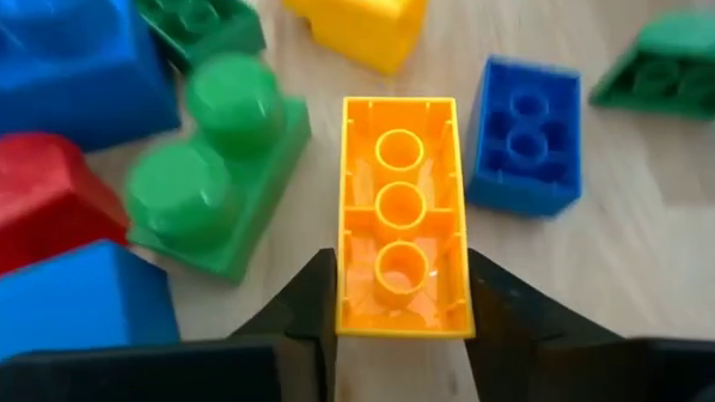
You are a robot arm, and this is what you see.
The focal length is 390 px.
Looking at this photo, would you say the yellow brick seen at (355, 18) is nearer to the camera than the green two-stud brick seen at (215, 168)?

no

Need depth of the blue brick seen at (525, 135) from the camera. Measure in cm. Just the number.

11.9

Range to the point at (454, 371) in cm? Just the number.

11.2

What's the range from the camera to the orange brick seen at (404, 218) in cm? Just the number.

10.0

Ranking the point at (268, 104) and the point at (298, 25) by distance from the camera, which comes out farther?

point at (298, 25)

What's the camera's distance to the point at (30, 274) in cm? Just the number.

9.1

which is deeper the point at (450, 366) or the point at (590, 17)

point at (590, 17)

